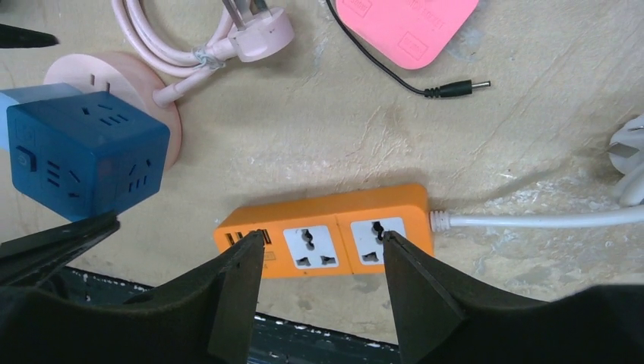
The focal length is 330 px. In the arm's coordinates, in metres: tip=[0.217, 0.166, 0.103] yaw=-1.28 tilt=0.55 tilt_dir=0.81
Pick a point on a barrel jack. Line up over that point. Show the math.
Barrel jack: pixel (460, 89)
Spot straight below the gripper: (364, 180)
Gap right in the image ≈ 0.055 m
Gap up in the image ≈ 0.064 m
Image right, in the arm's axes = (cos(yaw), sin(yaw)) = (cos(-1.28), sin(-1.28)) = (0.287, -0.958)
Image up, in the arm's axes = (-sin(yaw), cos(yaw)) = (0.958, 0.287)
Move = gap right × image right + gap up × image up = 0.055 × (0.287, -0.958) + 0.064 × (0.958, 0.287) = (0.077, -0.034) m
Target = tip + move = (0.217, 0.166) + (0.077, -0.034) = (0.294, 0.132) m
Distance to move = √(0.077² + (-0.034)²) = 0.084 m
Already lined up (within 0.02 m)? 0.084 ≥ 0.02, so no
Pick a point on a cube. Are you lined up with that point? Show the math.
Cube: pixel (84, 156)
Spot straight below the gripper: (364, 180)
Gap right in the image ≈ -0.136 m
Gap up in the image ≈ 0.031 m
Image right, in the arm's axes = (cos(yaw), sin(yaw)) = (cos(-1.28), sin(-1.28)) = (0.287, -0.958)
Image up, in the arm's axes = (-sin(yaw), cos(yaw)) = (0.958, 0.287)
Move = gap right × image right + gap up × image up = -0.136 × (0.287, -0.958) + 0.031 × (0.958, 0.287) = (-0.009, 0.139) m
Target = tip + move = (0.217, 0.166) + (-0.009, 0.139) = (0.208, 0.305) m
Distance to move = √((-0.009)² + 0.139²) = 0.139 m
Lined up (within 0.02 m)? 0.139 ≥ 0.02, so no
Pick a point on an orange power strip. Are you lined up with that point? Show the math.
Orange power strip: pixel (326, 226)
Spot straight below the gripper: (364, 180)
Gap right in the image ≈ -0.019 m
Gap up in the image ≈ -0.025 m
Image right, in the arm's axes = (cos(yaw), sin(yaw)) = (cos(-1.28), sin(-1.28)) = (0.287, -0.958)
Image up, in the arm's axes = (-sin(yaw), cos(yaw)) = (0.958, 0.287)
Move = gap right × image right + gap up × image up = -0.019 × (0.287, -0.958) + (-0.025) × (0.958, 0.287) = (-0.029, 0.011) m
Target = tip + move = (0.217, 0.166) + (-0.029, 0.011) = (0.188, 0.177) m
Distance to move = √((-0.029)² + 0.011²) = 0.031 m
Lined up (within 0.02 m)? 0.031 ≥ 0.02, so no
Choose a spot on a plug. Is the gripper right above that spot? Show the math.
Plug: pixel (262, 34)
Spot straight below the gripper: (364, 180)
Gap right in the image ≈ -0.052 m
Gap up in the image ≈ 0.093 m
Image right, in the arm's axes = (cos(yaw), sin(yaw)) = (cos(-1.28), sin(-1.28)) = (0.287, -0.958)
Image up, in the arm's axes = (-sin(yaw), cos(yaw)) = (0.958, 0.287)
Move = gap right × image right + gap up × image up = -0.052 × (0.287, -0.958) + 0.093 × (0.958, 0.287) = (0.074, 0.077) m
Target = tip + move = (0.217, 0.166) + (0.074, 0.077) = (0.291, 0.243) m
Distance to move = √(0.074² + 0.077²) = 0.107 m
Lined up (within 0.02 m)? 0.107 ≥ 0.02, so no
